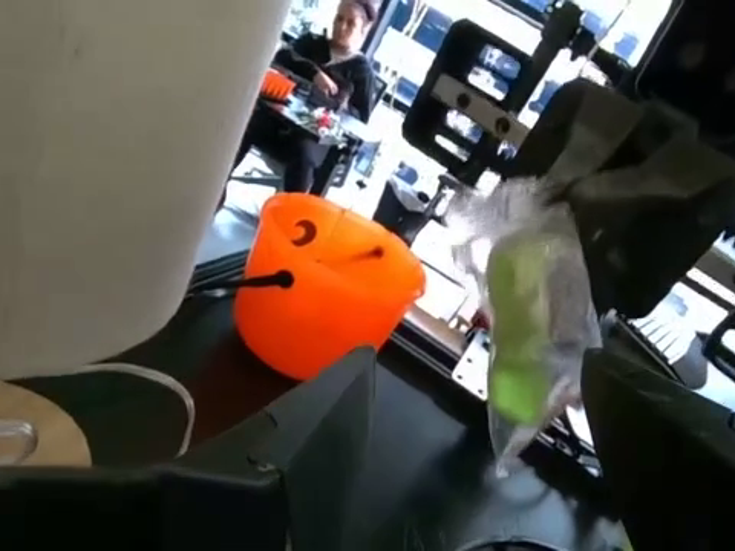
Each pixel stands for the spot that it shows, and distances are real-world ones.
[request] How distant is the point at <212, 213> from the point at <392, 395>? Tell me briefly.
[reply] Best guess: 37.5 cm.
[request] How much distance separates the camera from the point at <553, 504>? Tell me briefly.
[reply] I'd estimate 49.5 cm.
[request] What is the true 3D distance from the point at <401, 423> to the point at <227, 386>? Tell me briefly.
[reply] Best guess: 17.5 cm.
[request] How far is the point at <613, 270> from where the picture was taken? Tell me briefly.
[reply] Somewhere near 14.6 cm.
